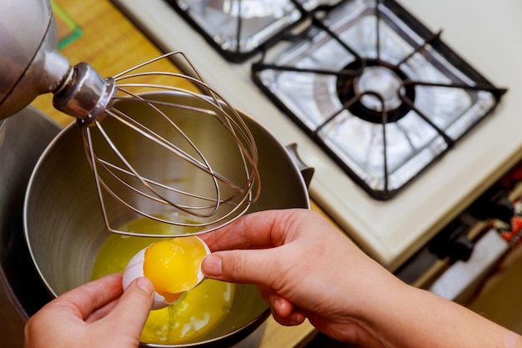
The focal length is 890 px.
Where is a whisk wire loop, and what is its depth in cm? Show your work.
Location: (172, 152)
Opposite edges: (112, 100), (243, 212)
Size in the image = √((243 − 112)² + (212 − 100)²) = 172 px
Real size ≈ 13.4 cm
Distance = focal length × real size ÷ size in the image = 890 × 13.4 ÷ 172 = 69.3 cm
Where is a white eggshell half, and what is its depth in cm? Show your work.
Location: (138, 272)
Opposite edges: (123, 276), (203, 274)
Size in the image = √((203 − 123)² + (276 − 274)²) = 80 px
Real size ≈ 5.6 cm
Distance = focal length × real size ÷ size in the image = 890 × 5.6 ÷ 80 = 62.3 cm
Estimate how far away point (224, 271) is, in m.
0.595
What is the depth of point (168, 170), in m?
0.722
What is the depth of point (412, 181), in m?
0.723
